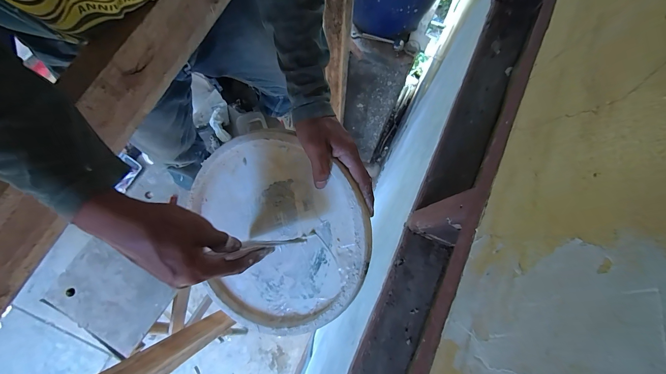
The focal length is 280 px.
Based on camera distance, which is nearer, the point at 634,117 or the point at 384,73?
the point at 634,117

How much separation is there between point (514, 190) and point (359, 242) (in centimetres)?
18.1

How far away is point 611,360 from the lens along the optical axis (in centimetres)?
13.7

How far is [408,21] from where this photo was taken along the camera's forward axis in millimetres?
1292

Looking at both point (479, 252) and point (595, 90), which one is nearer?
point (595, 90)

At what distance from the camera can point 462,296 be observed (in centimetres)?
28.6

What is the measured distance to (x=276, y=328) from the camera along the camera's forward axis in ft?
1.353

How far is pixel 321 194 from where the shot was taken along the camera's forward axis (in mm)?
397

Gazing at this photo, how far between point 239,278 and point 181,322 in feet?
3.790

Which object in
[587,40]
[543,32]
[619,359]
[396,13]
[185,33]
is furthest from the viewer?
[396,13]

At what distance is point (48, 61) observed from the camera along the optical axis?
1.300 feet

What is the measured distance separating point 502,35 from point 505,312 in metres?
0.777

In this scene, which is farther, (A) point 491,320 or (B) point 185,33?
(B) point 185,33

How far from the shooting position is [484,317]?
0.795 ft

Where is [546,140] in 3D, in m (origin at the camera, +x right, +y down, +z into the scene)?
(0.199, -0.043, 0.266)

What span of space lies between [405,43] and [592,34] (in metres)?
1.269

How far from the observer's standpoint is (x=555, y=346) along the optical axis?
0.169 metres

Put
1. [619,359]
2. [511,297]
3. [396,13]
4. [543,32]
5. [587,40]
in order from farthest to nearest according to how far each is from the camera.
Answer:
[396,13]
[543,32]
[587,40]
[511,297]
[619,359]

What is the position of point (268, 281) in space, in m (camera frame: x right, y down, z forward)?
(-0.099, 0.145, 0.435)

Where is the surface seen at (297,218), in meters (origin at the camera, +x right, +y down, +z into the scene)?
(-0.052, 0.046, 0.413)

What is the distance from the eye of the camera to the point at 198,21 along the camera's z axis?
1.377 feet

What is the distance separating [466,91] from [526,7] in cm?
25.8

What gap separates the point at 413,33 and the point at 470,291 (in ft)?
4.717
